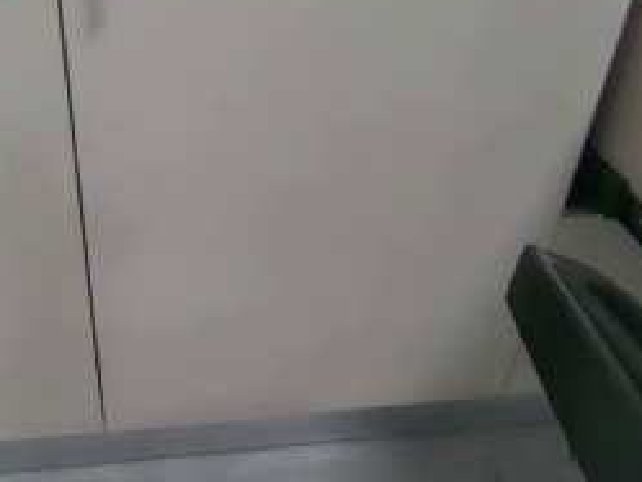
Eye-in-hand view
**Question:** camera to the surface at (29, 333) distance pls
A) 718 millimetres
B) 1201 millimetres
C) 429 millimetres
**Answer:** A) 718 millimetres

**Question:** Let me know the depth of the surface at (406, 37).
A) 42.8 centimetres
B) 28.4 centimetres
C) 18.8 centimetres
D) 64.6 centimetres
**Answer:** D) 64.6 centimetres

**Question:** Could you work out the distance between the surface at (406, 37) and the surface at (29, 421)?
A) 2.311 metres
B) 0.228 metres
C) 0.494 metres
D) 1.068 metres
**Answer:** C) 0.494 metres

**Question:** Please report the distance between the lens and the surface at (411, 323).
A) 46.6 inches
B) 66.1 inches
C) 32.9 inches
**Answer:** C) 32.9 inches

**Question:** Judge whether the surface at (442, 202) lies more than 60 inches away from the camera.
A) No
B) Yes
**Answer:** A) No

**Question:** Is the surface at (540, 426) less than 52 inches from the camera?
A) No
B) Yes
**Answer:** B) Yes

